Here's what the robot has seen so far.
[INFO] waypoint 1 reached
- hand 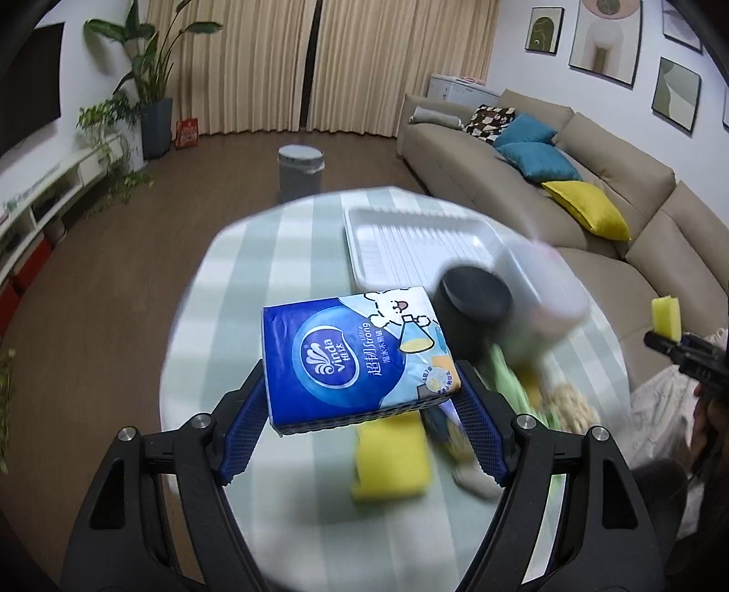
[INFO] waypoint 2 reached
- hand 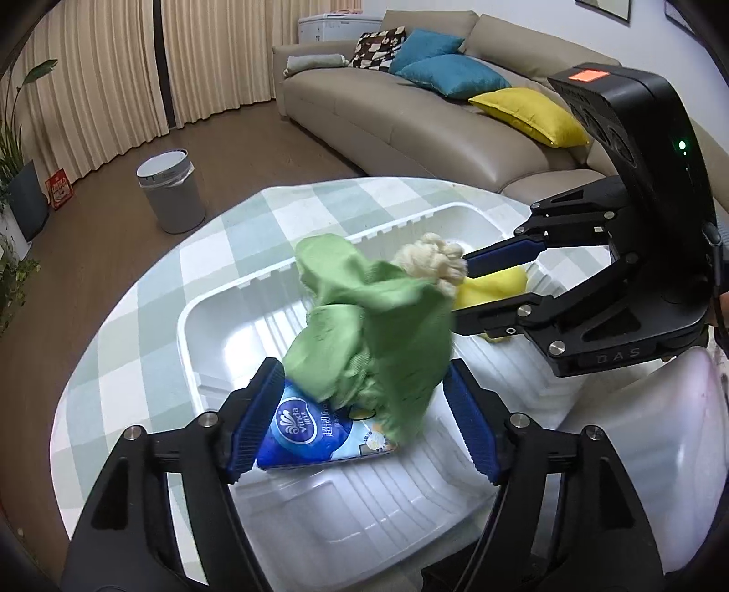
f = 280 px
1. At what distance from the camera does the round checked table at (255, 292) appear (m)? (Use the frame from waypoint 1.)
0.325m.
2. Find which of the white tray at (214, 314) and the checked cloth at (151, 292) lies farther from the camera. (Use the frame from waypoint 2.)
The checked cloth.
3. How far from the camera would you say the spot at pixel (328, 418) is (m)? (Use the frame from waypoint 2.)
0.130m.
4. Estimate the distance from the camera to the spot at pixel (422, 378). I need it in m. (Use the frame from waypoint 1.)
0.098m.
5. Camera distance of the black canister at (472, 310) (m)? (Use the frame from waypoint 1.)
0.194m.
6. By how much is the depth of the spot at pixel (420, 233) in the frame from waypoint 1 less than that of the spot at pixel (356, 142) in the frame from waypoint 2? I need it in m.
0.555m.
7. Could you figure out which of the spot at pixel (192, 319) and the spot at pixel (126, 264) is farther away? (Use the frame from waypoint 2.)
The spot at pixel (126, 264).
